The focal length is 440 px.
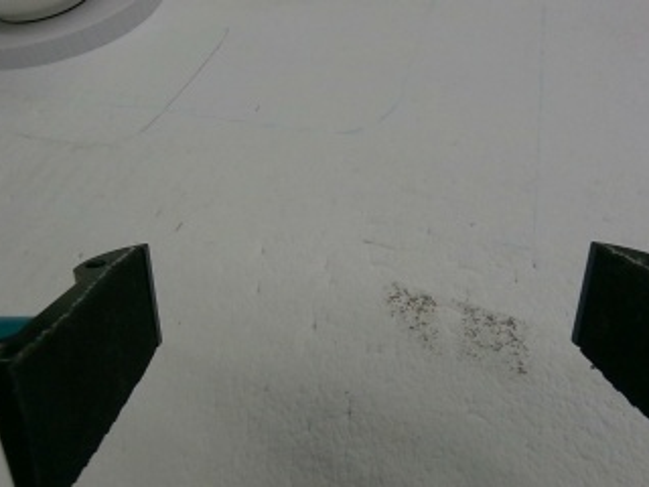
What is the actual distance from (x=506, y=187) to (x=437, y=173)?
3.0 cm

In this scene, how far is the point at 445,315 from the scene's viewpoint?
0.525 ft

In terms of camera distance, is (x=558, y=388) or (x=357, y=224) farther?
(x=357, y=224)

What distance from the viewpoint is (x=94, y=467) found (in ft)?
0.45

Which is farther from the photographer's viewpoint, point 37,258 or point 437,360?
point 37,258

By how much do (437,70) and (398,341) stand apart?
0.561ft

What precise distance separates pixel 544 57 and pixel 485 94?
0.164ft

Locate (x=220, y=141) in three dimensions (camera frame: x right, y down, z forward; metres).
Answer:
(-0.055, -0.054, 0.231)

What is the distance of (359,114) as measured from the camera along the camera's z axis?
23.5 centimetres

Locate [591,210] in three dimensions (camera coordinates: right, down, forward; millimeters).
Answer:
(111, -14, 184)

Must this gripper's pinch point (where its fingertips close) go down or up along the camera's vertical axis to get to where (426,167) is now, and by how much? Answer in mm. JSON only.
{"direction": "up", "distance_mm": 42}

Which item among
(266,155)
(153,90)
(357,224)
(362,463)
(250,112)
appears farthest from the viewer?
(153,90)

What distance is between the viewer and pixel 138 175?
220 millimetres

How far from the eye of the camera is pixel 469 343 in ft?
0.50

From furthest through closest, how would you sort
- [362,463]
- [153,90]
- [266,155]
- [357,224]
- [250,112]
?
1. [153,90]
2. [250,112]
3. [266,155]
4. [357,224]
5. [362,463]

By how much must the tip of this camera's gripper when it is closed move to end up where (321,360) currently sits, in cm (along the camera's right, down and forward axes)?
(-0.8, 3.4, 4.1)

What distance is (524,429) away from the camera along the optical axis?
13.5 cm

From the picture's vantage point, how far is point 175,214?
0.20m

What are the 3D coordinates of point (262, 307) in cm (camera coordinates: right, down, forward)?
(-2.4, 2.4, 16.9)

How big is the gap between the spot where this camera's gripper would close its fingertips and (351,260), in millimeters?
66

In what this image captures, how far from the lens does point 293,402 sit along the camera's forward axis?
0.15 m

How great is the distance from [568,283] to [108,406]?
0.16 metres

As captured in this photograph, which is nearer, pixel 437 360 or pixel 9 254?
pixel 437 360

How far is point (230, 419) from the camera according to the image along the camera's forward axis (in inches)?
5.67

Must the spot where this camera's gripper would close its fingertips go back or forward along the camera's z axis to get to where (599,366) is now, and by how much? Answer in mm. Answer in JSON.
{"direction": "back", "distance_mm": 23}

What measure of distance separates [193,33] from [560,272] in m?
0.28

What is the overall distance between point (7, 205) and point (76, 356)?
19.5cm
